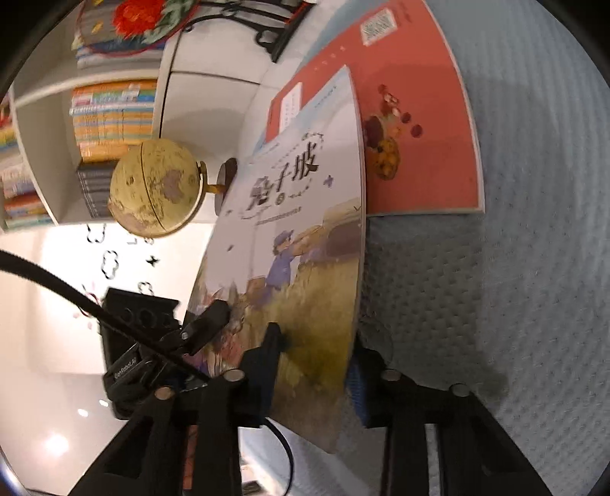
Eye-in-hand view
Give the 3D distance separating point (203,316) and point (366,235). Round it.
12 centimeters
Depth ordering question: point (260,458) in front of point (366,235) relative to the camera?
no
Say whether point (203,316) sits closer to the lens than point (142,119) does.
yes
